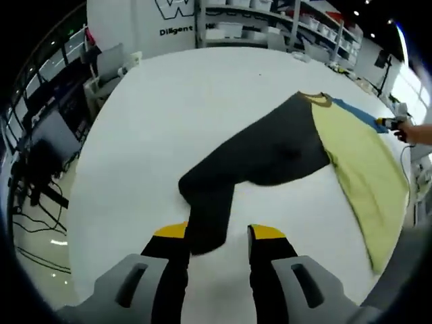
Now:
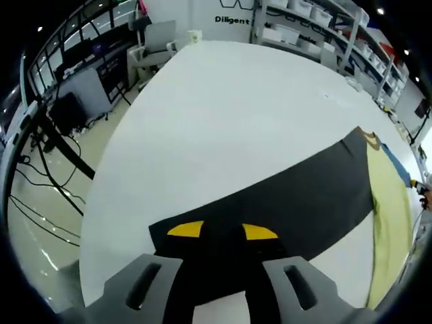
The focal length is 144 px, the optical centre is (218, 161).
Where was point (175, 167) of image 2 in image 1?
[119, 176]
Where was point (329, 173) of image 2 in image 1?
[259, 142]
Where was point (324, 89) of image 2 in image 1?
[260, 69]
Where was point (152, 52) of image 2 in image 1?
[107, 81]
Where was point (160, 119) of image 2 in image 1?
[108, 143]
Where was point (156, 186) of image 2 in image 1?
[109, 194]
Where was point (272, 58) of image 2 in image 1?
[207, 57]
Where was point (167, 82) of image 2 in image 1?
[112, 110]
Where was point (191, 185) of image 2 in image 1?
[131, 186]
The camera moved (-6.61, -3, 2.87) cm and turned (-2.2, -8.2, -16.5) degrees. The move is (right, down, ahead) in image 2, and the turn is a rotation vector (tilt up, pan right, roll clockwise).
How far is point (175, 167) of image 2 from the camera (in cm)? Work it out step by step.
Match in image 1: (119, 176)
Lens distortion: too large to triangulate
Depth ≈ 16.0 cm
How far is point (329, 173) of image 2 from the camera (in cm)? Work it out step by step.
Match in image 1: (259, 142)
Lens distortion: too large to triangulate
Depth ≈ 16.1 cm
